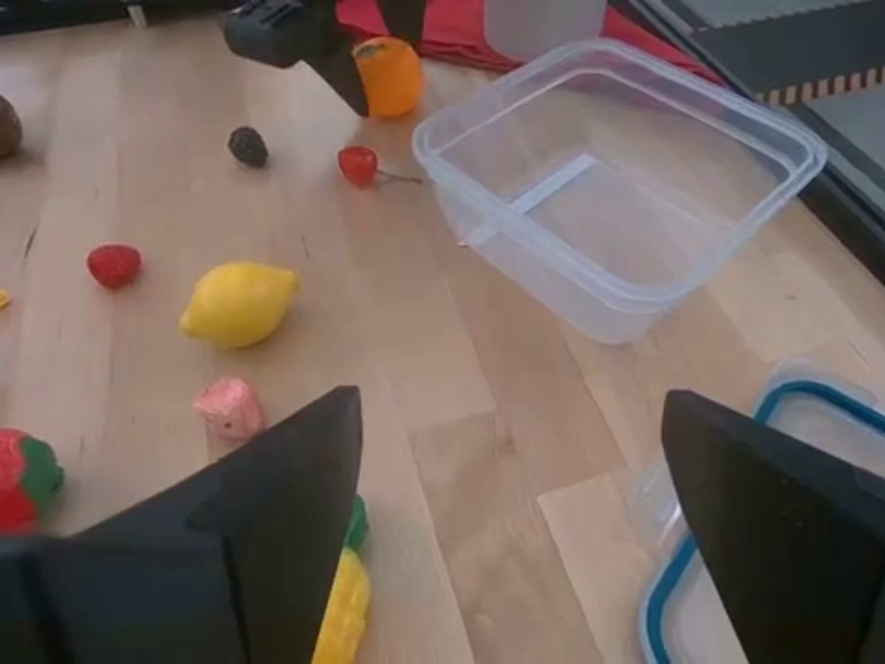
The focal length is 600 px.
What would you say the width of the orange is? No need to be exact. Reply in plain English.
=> My estimate is 4 cm.
